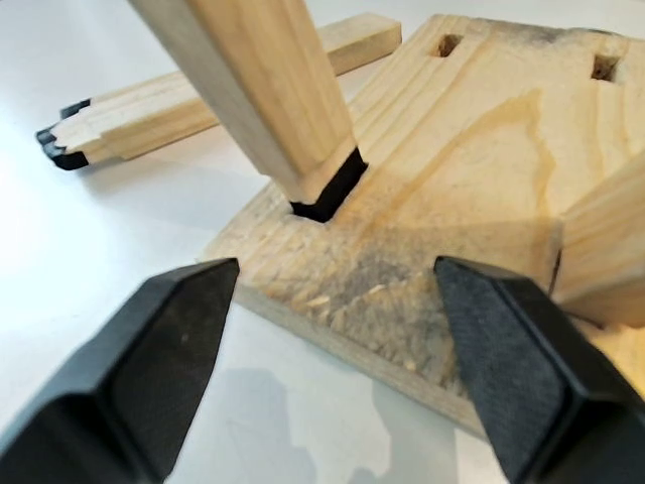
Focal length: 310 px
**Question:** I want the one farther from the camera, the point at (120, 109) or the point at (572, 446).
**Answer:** the point at (120, 109)

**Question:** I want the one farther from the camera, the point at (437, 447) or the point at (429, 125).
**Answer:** the point at (429, 125)

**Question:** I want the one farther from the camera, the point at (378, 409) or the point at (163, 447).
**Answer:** the point at (378, 409)

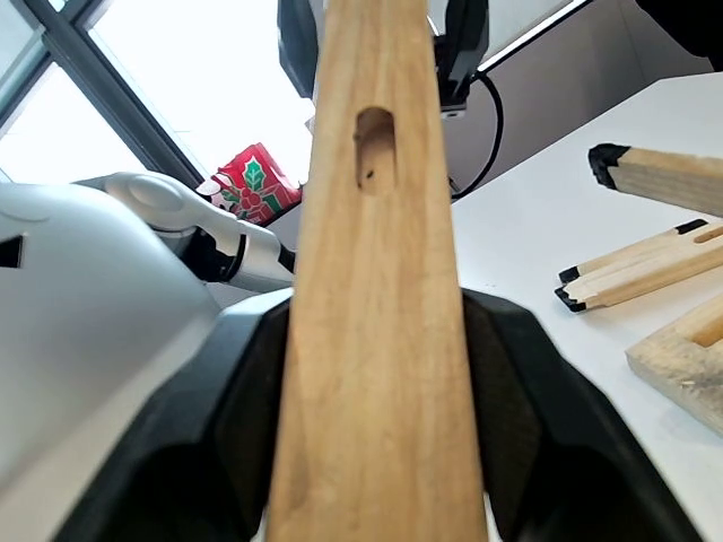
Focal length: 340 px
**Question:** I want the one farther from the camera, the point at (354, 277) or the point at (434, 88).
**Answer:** the point at (434, 88)

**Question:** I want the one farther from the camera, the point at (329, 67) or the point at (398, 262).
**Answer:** the point at (329, 67)

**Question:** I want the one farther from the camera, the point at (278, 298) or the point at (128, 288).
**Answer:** the point at (128, 288)

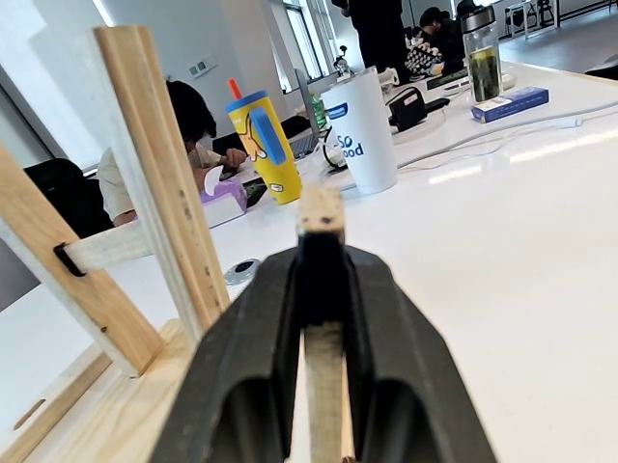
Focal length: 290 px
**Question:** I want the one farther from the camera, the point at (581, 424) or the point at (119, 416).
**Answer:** the point at (119, 416)

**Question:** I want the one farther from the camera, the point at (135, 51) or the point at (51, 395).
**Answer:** the point at (51, 395)

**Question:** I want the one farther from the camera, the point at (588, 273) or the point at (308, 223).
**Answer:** the point at (588, 273)

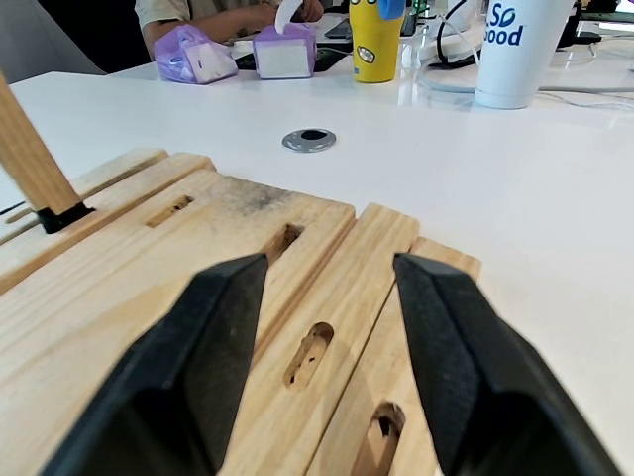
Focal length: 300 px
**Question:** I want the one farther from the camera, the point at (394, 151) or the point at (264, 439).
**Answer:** the point at (394, 151)

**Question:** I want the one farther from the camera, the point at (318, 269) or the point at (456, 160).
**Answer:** the point at (456, 160)

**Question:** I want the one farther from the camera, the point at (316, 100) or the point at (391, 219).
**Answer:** the point at (316, 100)

